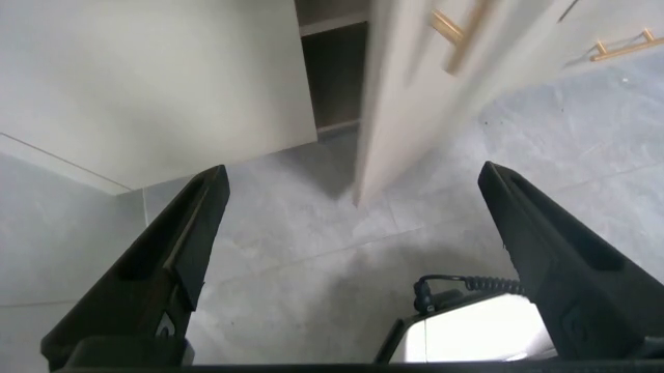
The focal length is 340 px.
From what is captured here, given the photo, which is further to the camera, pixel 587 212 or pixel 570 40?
pixel 587 212

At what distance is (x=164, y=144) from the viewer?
559mm

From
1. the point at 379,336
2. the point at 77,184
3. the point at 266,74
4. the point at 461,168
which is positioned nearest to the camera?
the point at 266,74

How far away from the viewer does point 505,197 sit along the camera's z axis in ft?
0.32

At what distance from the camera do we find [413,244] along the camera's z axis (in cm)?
75.0

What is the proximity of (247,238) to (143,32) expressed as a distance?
1.609 feet

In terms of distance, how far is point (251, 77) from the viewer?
0.47 m

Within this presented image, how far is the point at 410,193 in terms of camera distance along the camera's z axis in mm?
786

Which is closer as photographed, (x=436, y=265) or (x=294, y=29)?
(x=294, y=29)

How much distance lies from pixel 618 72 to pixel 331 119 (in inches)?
31.69

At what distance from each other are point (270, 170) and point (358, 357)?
452 millimetres

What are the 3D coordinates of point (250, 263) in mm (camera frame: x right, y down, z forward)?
(-175, 161, 745)

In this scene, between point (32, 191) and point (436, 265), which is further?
point (436, 265)

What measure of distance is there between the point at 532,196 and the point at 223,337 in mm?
732

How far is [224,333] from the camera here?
70.3 cm

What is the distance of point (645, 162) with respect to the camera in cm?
80.5

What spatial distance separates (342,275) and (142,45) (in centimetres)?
55.1

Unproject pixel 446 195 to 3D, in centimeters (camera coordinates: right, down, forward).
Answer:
(26.7, 1.1, 78.1)

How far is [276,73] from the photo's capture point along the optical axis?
0.48 metres

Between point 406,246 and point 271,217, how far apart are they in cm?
30.8

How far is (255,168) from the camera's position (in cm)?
80.6

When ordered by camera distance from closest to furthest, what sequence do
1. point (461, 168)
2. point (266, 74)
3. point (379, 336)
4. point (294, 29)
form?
1. point (294, 29)
2. point (266, 74)
3. point (379, 336)
4. point (461, 168)

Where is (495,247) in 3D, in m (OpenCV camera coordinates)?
(0.362, 0.125, 0.743)
